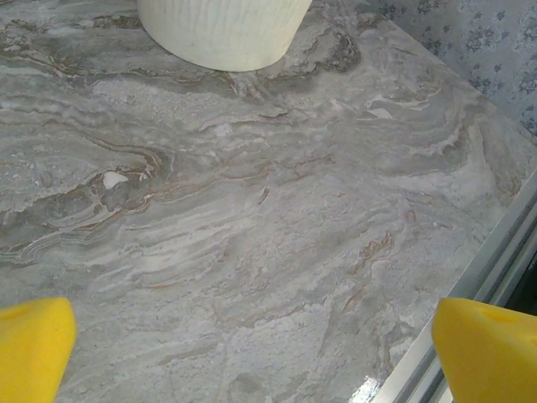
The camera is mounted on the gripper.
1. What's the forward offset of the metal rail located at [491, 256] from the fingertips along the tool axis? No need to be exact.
Still 11 inches.
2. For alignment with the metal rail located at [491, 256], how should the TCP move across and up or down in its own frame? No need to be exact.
The gripper should go 11 inches right and 7 inches down.
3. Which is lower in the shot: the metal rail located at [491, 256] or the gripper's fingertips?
The gripper's fingertips are lower in the shot.
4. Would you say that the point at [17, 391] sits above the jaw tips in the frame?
No.
